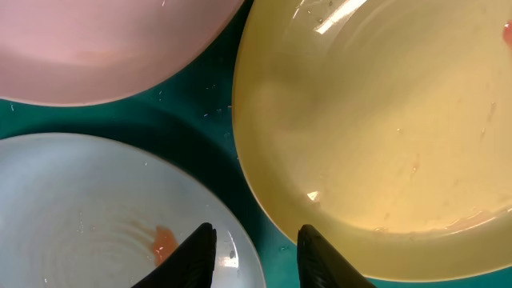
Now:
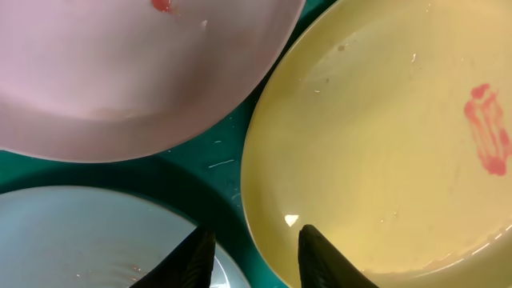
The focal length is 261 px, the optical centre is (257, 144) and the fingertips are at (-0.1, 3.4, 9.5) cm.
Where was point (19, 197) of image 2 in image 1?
[13, 144]
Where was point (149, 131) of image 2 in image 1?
[133, 72]
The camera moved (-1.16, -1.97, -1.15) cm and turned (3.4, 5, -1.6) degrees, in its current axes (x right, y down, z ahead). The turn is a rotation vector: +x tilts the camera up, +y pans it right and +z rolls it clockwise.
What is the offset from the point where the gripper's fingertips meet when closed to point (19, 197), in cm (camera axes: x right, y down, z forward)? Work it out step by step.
In image 1: (13, 144)
Lens distortion: small
Without the rotation = (13, 144) rotated by (-3.4, -5, 1.6) degrees = (-34, 152)
Shift in x = -34 - 19 = -53 px
Pixels from centre = -34 - 257 = -291 px
Depth = (focal length * move right - pixels from centre * move ahead) / shift = (261 * (-1.16) - (-291) * (-1.15)) / (-53) = (-302.76 - 334.65) / (-53) = -637.41 / (-53) = 12.0 cm
Right of the camera: about -11.1 cm
Down from the camera: about 2.4 cm
From the fingertips = (right, down, depth) - fingertips = (-11.1, 2.4, 12.0) - (-0.1, 3.4, 9.5) = (-11.0, -1.0, 2.5) cm
Between the fingers? no
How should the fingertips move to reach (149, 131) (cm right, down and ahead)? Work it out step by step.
In image 1: (133, 72)
Lens distortion: small
Without the rotation = (133, 72) rotated by (-3.4, -5, 1.6) degrees = (108, 82)
Shift in y = 82 - 131 = -49 px
Pixels from centre = 82 - 144 = -62 px
Depth = (focal length * move down - pixels from centre * move ahead) / shift = (261 * (-1.97) - (-62) * (-1.15)) / (-49) = (-514.17 - 71.3) / (-49) = -585.47 / (-49) = 11.9 cm
Right of the camera = (x - centre x) * depth / focal length = (149 - 257) * 11.9 / 261 = -4.9 cm
Down from the camera = (y - centre y) * depth / focal length = (131 - 144) * 11.9 / 261 = -0.6 cm
From the fingertips = (right, down, depth) - fingertips = (-4.9, -0.6, 11.9) - (-0.1, 3.4, 9.5) = (-4.8, -4.0, 2.4) cm
Between the fingers? no
